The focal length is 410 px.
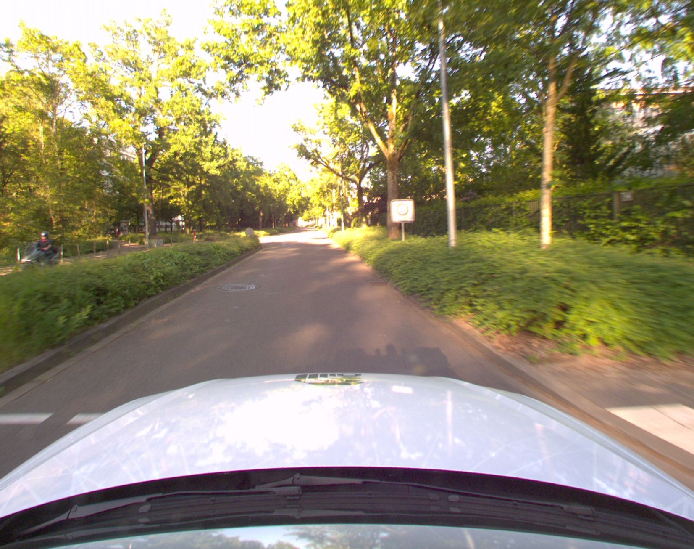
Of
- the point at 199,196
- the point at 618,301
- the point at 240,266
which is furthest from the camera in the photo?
the point at 199,196

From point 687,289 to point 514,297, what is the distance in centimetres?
173

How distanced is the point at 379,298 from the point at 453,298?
2182mm

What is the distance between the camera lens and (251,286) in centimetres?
1032

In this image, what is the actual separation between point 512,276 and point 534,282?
1.32 feet

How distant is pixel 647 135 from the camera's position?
987 inches

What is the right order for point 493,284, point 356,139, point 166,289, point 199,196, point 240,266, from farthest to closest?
point 199,196 → point 356,139 → point 240,266 → point 166,289 → point 493,284

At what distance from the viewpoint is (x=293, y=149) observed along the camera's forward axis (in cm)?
2538

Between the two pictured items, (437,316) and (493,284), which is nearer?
(493,284)

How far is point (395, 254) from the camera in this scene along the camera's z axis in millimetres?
10301

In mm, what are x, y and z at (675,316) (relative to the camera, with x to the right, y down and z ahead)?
(3394, 403, 4561)

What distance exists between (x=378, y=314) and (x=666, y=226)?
8127 mm

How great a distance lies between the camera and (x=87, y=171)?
2768cm

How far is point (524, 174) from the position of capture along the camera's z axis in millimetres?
20281

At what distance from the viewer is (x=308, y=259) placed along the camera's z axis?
1770 centimetres

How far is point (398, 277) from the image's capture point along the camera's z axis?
889 cm

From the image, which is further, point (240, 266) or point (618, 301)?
point (240, 266)

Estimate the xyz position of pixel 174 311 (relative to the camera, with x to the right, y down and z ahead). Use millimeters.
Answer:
(-3096, 651, 7250)

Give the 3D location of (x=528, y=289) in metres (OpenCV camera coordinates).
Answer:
(2.10, 0.15, 4.97)

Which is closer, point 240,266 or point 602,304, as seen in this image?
point 602,304

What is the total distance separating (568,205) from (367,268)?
6.36m

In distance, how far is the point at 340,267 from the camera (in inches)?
558

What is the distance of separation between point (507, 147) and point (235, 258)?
17.8 m
